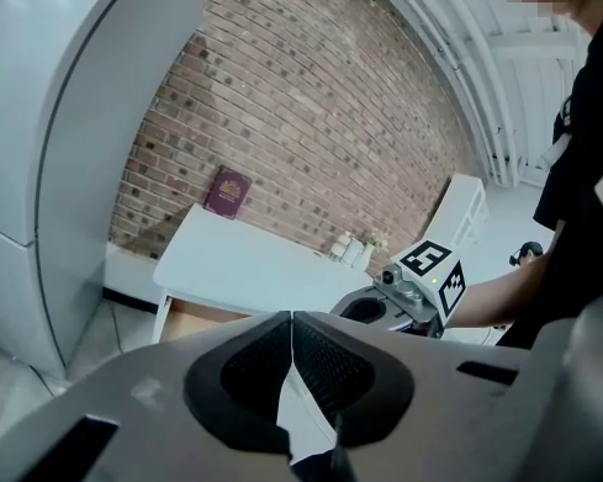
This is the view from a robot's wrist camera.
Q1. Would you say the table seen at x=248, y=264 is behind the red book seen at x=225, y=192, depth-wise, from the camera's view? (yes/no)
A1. no

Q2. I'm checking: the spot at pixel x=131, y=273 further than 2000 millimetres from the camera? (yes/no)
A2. no

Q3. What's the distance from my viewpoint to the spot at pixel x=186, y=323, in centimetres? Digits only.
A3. 49.7

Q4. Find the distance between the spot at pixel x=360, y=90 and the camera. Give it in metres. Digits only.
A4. 0.847

